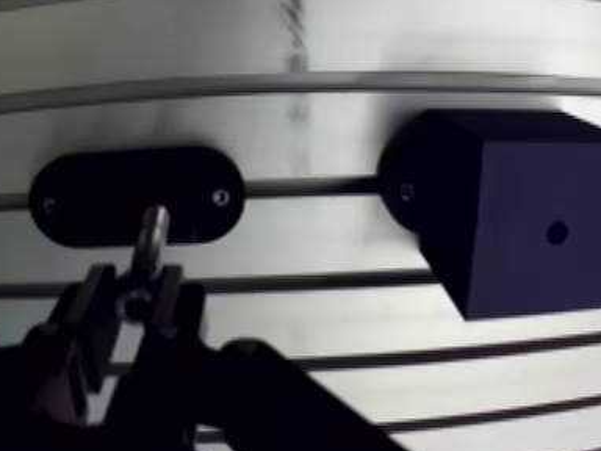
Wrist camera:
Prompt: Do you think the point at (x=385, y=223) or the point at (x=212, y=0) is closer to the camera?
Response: The point at (x=212, y=0)

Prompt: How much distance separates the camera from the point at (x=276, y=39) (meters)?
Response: 0.260 m

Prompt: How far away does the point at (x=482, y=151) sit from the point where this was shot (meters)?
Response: 0.214 m

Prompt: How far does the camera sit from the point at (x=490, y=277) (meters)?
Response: 0.231 m

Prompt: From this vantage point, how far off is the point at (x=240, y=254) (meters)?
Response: 0.296 m

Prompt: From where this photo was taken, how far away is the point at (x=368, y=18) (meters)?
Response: 0.260 m

